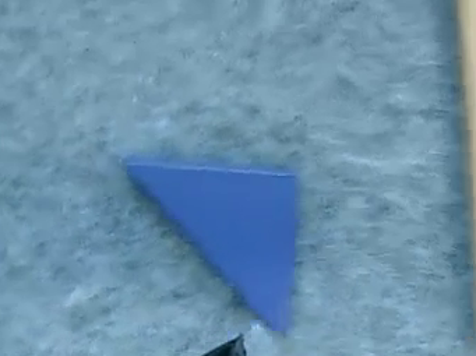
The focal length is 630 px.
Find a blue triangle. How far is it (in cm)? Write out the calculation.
Pixel: (236, 214)
Opposite edges: (201, 250), (285, 171)
Size in the image = sqrt((285 - 201)^2 + (250 - 171)^2) = 115 px
True size ≈ 3.1 cm
Distance = focal length * true size / size in the image = 630 * 3.1 / 115 = 17.0 cm
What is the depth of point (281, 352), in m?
0.18
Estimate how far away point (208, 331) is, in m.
0.18
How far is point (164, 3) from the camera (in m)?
0.17
